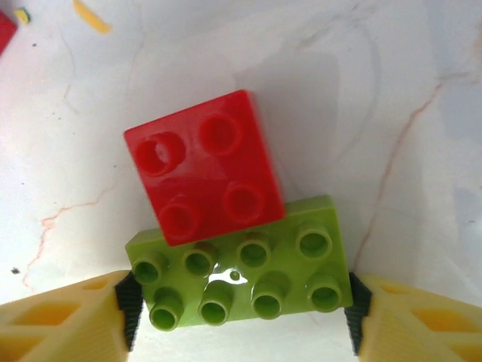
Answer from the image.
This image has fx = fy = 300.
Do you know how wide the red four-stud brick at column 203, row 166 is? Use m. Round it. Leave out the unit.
0.03
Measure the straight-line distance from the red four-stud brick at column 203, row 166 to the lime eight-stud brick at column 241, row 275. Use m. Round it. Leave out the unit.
0.04
